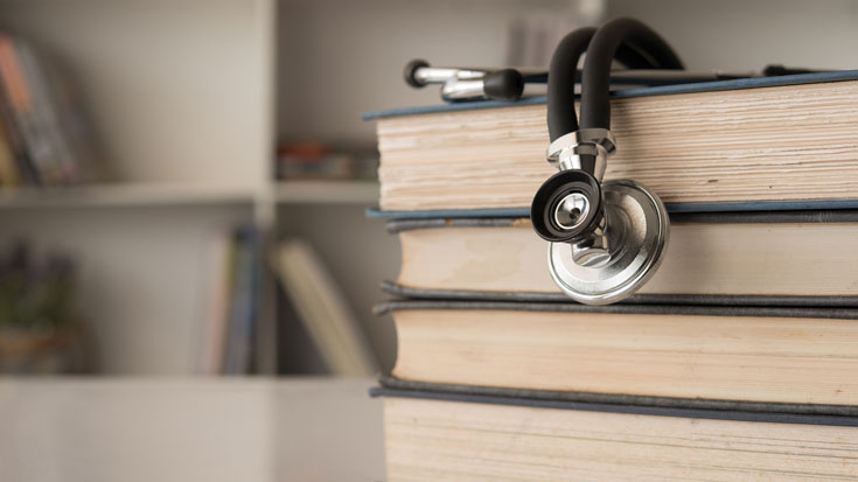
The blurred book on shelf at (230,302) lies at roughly 1.8 m from the camera.
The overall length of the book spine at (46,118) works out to 0.2 m.
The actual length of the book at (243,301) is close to 0.2 m.
